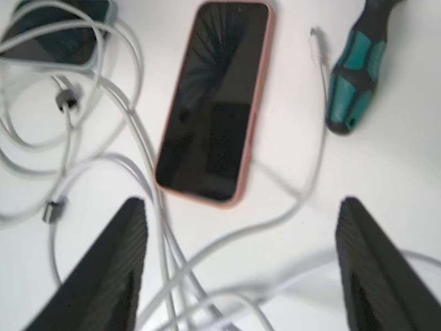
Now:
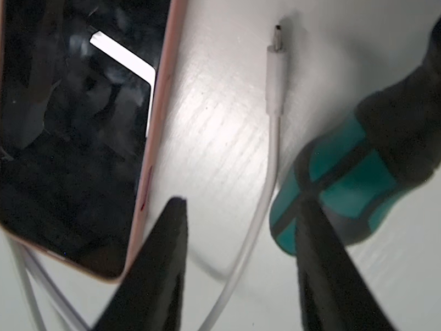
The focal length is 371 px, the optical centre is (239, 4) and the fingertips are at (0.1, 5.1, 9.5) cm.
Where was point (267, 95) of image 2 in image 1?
[313, 56]
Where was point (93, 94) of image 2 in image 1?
[226, 76]
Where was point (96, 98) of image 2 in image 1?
[227, 78]
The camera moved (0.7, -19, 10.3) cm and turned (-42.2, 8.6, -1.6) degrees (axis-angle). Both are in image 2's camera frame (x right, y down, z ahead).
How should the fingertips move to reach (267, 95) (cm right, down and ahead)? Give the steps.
Match in image 1: (313, 56)
Lens distortion: small
Corrected for the turn = (313, 56) rotated by (42.2, -8.6, 1.6) degrees = (265, -245)
Disparity in y = -245 - 95 = -340 px
Pixels from centre = -245 - 4 = -249 px
Depth = (focal length · move down - pixels from centre · move ahead) / disparity = (371 · (-19) - (-249) · 10.3) / (-340) = (-7049 - (-2564.7)) / (-340) = -4484.3 / (-340) = 13.2 cm
Right of the camera ≈ 1.0 cm
Down from the camera ≈ 3.0 cm
Offset = (right, down, depth) - fingertips = (1.0, 3.0, 13.2) - (0.1, 5.1, 9.5) = (0.9, -2.1, 3.7) cm
Is that point where the fingertips would close? no
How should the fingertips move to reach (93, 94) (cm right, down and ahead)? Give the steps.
Match in image 1: (226, 76)
Lens distortion: small
Corrected for the turn = (226, 76) rotated by (42.2, -8.6, 1.6) degrees = (162, -224)
Disparity in y = -224 - 94 = -318 px
Pixels from centre = -224 - 4 = -228 px
Depth = (focal length · move down - pixels from centre · move ahead) / disparity = (371 · (-19) - (-228) · 10.3) / (-318) = (-7049 - (-2348.4)) / (-318) = -4700.6 / (-318) = 14.8 cm
Right of the camera ≈ -5.8 cm
Down from the camera ≈ 3.3 cm
Offset = (right, down, depth) - fingertips = (-5.8, 3.3, 14.8) - (0.1, 5.1, 9.5) = (-5.9, -1.8, 5.3) cm
Is that point where the fingertips would close? no
